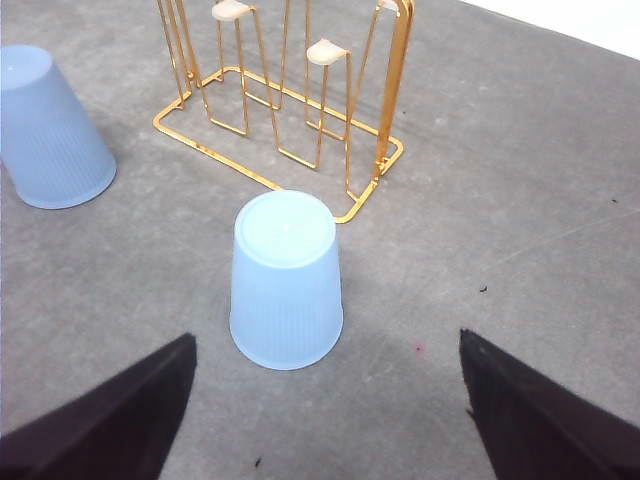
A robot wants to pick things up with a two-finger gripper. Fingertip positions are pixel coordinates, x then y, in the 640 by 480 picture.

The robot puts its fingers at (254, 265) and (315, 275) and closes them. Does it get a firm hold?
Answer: No

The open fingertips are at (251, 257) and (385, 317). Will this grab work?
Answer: No

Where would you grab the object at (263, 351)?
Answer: [[214, 271], [354, 268]]

